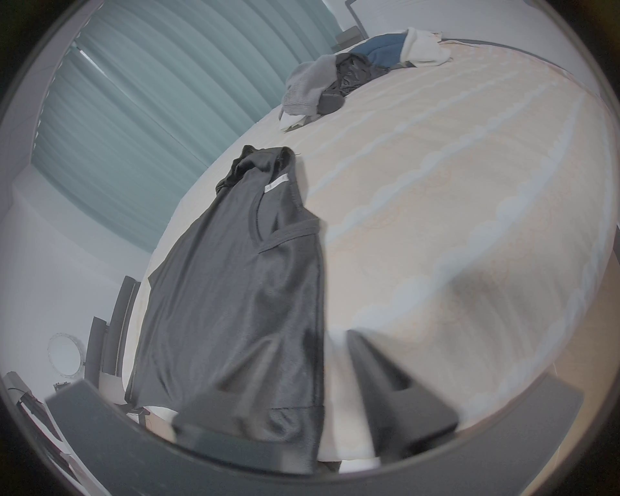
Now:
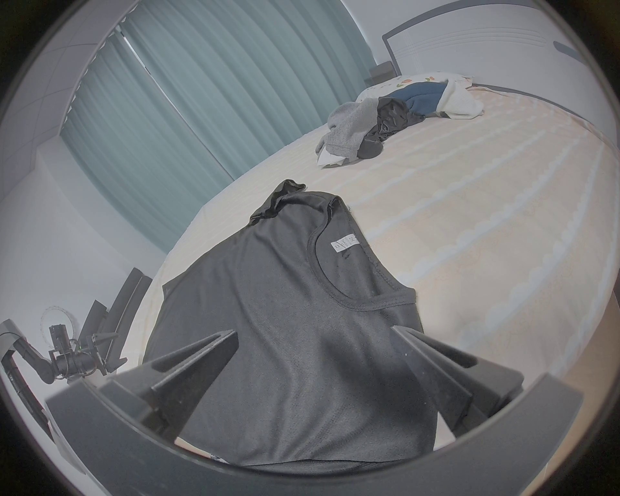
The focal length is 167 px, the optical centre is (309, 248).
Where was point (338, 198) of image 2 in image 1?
[287, 149]
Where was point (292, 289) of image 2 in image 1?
[248, 247]
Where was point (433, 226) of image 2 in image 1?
[393, 155]
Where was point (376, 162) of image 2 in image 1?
[336, 114]
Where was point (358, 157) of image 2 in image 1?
[320, 113]
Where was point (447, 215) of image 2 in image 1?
[408, 143]
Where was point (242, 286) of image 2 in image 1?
[207, 258]
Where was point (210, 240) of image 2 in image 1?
[185, 226]
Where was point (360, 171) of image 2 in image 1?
[320, 124]
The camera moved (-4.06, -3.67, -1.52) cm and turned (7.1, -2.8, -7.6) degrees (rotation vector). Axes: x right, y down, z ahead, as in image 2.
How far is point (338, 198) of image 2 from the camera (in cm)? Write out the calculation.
Match in image 1: (287, 149)
Lens distortion: too large to triangulate
Depth by eye ≈ 24.5 cm
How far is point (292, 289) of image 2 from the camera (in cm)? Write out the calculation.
Match in image 1: (248, 247)
Lens distortion: small
Corrected for the turn = (248, 247) rotated by (-7.1, 2.8, 7.6) degrees = (256, 260)
Parallax in x = 256 - 292 = -36 px
Pixels from centre = 256 - 309 = -53 px
Depth = (focal length × move right - pixels from centre × move ahead) / parallax = (167 × (-4.06) - (-53) × (-1.52)) / (-36) = (-678.02 - 80.56) / (-36) = -758.58 / (-36) = 21.1 cm
